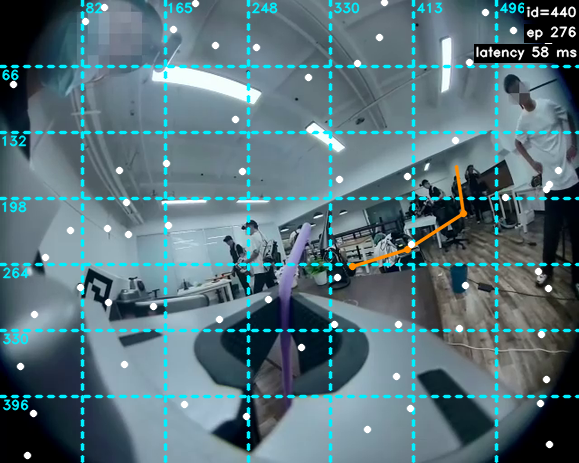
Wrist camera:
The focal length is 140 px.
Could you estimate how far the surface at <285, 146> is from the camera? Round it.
approximately 3.4m
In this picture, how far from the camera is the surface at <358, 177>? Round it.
approximately 3.5m
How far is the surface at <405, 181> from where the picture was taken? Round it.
approximately 3.9m
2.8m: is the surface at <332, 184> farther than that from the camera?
yes
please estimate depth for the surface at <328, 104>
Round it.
approximately 2.2m
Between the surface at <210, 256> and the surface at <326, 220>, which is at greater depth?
the surface at <210, 256>
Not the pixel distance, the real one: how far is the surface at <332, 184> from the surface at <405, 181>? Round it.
approximately 2.9m
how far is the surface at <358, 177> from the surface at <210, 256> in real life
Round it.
approximately 5.2m
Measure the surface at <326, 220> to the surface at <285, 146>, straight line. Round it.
approximately 3.3m
